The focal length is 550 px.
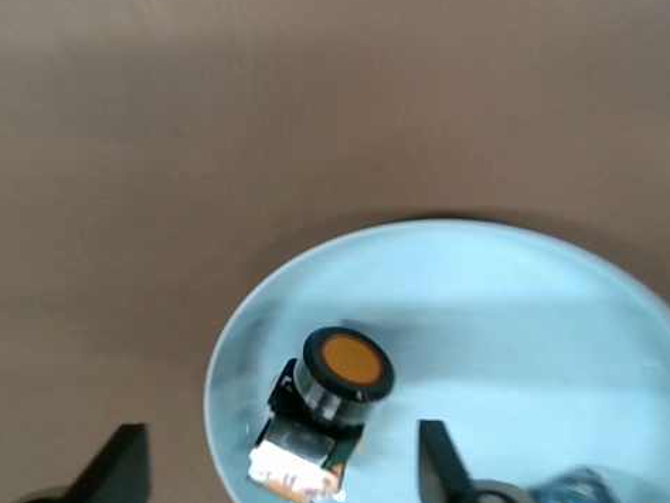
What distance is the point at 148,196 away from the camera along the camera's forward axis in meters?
0.217

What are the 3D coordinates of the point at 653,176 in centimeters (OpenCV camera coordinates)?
(10.3, -2.4, 17.9)

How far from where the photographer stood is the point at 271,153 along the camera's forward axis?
20.0cm

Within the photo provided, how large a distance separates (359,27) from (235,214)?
0.272 feet

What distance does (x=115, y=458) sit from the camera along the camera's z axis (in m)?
0.133

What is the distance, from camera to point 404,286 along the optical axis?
207 millimetres

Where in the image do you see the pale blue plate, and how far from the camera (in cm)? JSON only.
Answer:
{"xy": [499, 313], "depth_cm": 20.4}

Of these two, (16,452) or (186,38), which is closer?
(186,38)

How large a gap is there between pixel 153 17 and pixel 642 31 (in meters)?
0.159

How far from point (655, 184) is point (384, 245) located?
91mm

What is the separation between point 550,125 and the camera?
179mm

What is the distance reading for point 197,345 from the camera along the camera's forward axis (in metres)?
0.241

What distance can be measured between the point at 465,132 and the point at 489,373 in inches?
3.67

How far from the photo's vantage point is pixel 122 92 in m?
0.202

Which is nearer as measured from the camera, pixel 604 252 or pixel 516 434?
pixel 604 252

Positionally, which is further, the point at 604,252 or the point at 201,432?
the point at 201,432

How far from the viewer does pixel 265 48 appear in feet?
0.611

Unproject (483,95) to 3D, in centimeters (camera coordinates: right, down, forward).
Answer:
(4.9, -5.1, 17.9)
